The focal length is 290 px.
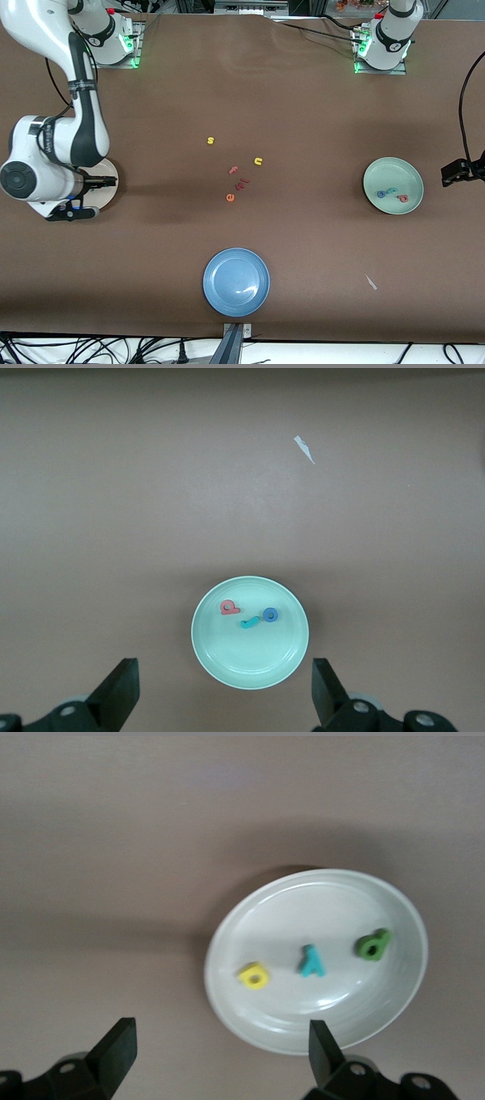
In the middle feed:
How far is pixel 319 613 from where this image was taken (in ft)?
1.684

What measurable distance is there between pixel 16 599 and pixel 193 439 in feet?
1.431

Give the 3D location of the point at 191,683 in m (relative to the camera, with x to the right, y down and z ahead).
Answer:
(-0.096, 0.237, 0.535)

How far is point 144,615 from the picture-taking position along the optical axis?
0.527 m

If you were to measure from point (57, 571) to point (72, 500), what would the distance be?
0.130 m

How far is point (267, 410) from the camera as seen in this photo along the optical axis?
485mm

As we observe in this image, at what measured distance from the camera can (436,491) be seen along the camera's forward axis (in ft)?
1.595

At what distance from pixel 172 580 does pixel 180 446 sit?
23.1 cm

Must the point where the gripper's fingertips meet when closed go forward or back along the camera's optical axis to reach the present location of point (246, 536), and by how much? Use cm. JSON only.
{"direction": "forward", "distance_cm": 34.2}

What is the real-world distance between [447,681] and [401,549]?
25.0cm

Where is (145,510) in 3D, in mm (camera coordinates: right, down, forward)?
(-172, -73, 509)

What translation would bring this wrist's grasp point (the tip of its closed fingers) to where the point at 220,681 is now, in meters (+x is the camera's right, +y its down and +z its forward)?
(-0.033, 0.171, 0.368)

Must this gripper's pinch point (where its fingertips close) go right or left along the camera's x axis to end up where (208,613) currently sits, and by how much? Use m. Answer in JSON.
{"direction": "left", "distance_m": 0.052}

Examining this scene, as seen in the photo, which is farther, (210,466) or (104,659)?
(104,659)

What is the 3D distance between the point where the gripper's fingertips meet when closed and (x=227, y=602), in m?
0.348

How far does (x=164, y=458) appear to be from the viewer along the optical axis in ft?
1.638

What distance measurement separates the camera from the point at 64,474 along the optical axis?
0.510m

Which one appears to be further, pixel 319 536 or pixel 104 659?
pixel 104 659

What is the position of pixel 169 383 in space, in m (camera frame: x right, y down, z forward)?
(-0.126, -0.284, 0.488)

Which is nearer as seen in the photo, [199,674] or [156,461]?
[156,461]

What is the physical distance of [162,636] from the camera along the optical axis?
1.736 ft

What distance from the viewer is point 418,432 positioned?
47.9 cm

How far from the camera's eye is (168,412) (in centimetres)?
49.2

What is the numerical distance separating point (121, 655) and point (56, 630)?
0.129 meters

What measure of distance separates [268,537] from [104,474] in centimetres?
30.3
